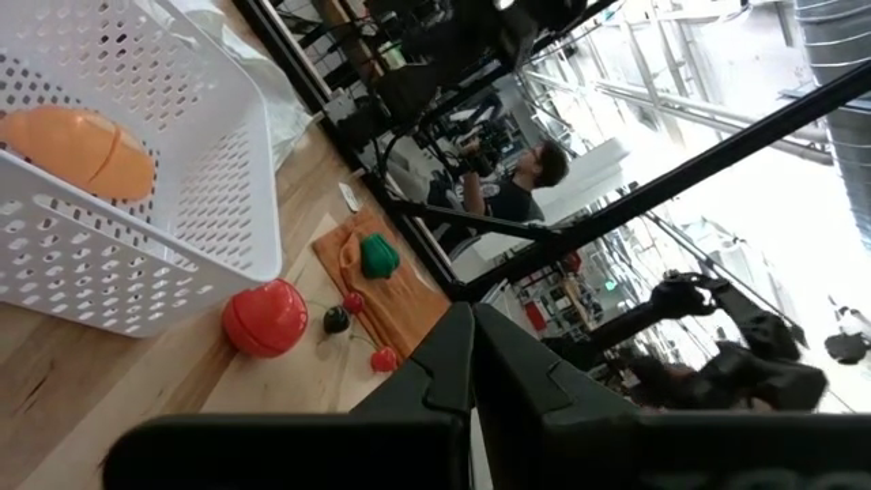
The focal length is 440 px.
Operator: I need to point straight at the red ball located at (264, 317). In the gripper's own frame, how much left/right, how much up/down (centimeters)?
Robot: 12.5 left and 8.6 down
